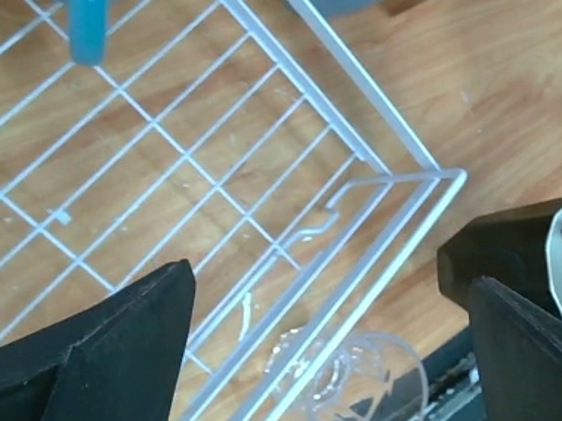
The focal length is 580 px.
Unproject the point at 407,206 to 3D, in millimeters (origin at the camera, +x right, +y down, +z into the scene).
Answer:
(75, -3, 338)

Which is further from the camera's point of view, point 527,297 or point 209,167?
point 209,167

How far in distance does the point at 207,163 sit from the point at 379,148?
139mm

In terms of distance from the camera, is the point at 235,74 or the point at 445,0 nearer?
the point at 235,74

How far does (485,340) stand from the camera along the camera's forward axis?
0.128 m

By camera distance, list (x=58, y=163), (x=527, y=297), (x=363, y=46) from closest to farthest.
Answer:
(x=527, y=297) → (x=58, y=163) → (x=363, y=46)

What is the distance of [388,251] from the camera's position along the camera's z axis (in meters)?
0.453

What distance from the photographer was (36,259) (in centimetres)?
35.8

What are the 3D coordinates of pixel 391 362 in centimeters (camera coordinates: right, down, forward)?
(7.6, 10.5, 39.2)

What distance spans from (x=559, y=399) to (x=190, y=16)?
36.3cm

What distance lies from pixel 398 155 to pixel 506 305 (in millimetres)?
355

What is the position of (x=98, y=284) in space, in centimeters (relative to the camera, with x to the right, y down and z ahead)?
(-11.4, 4.6, 37.2)

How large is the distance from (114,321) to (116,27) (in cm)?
30.0

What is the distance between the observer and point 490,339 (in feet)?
0.406

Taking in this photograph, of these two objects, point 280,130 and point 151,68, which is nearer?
point 151,68

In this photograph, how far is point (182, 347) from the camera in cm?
14.5

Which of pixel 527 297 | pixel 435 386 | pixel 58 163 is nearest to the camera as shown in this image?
pixel 527 297

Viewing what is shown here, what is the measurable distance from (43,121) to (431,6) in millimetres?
314

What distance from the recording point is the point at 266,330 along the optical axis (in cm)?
35.6

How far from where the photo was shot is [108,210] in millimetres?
374

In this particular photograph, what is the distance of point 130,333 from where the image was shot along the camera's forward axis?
109 millimetres

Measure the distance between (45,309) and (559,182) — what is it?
0.453 m

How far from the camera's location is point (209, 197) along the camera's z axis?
0.395 m
